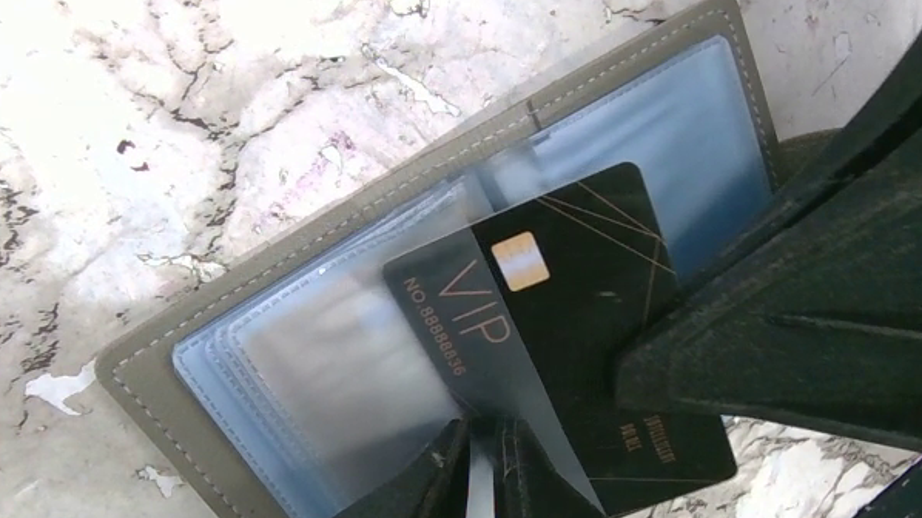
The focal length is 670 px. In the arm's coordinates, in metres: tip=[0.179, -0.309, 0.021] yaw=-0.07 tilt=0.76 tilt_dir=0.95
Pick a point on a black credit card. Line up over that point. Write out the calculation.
Black credit card: pixel (528, 293)
Where the gripper would land: (456, 412)
Offset right in the image ≈ 0.010 m
Offset up in the image ≈ 0.031 m
Image right, in the arm's axes = (cos(yaw), sin(yaw)) = (cos(-0.07), sin(-0.07)) = (0.998, -0.070)
Image up, in the arm's axes = (-sin(yaw), cos(yaw)) = (0.070, 0.998)
Move = offset right × image right + offset up × image up = 0.010 × (0.998, -0.070) + 0.031 × (0.070, 0.998) = (0.012, 0.030) m
New position = tip + move = (0.179, -0.309) + (0.012, 0.030) = (0.191, -0.279) m
Distance to move = √(0.012² + 0.030²) = 0.032 m
Lined up before the move (within 0.02 m)? 0.032 ≥ 0.02, so no
